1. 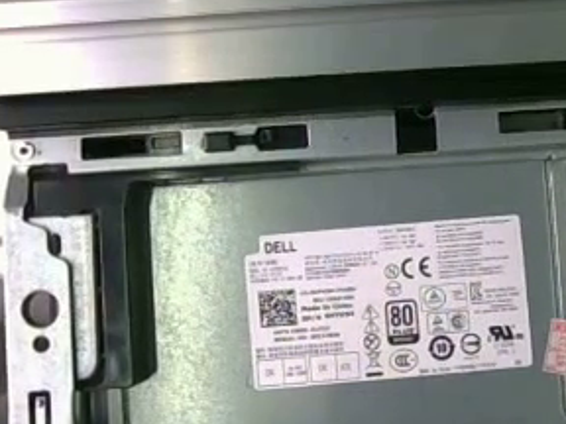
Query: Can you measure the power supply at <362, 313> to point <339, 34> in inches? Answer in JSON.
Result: {"answer_in": 7.7}
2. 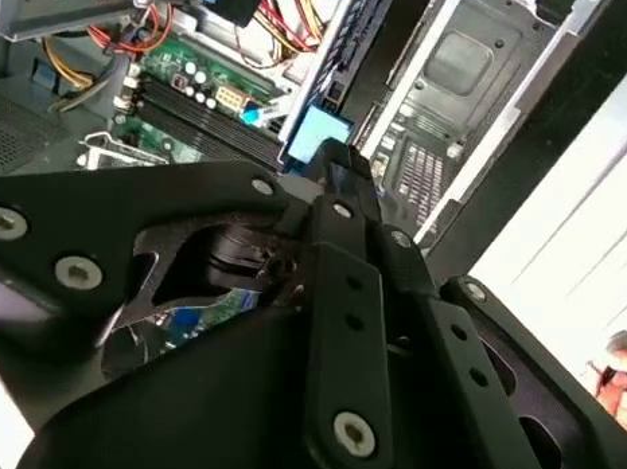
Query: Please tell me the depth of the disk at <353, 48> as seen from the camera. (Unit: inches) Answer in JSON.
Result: {"answer_in": 8.7}
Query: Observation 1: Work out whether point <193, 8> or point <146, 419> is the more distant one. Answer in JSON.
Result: {"answer": "point <193, 8>"}
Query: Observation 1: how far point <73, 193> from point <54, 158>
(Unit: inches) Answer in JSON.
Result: {"answer_in": 0.4}
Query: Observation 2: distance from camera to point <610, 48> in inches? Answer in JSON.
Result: {"answer_in": 7.1}
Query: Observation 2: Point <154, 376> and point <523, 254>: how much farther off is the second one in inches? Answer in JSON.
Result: {"answer_in": 13.5}
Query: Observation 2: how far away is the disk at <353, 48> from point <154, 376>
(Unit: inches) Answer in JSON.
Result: {"answer_in": 7.2}
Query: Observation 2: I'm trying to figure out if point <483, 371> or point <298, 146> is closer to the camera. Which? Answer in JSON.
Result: {"answer": "point <483, 371>"}
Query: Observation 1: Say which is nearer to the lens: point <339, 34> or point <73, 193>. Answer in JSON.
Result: {"answer": "point <73, 193>"}
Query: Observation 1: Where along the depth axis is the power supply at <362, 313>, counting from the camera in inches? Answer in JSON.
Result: {"answer_in": 8.4}
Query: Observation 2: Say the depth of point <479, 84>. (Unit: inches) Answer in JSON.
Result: {"answer_in": 14.1}
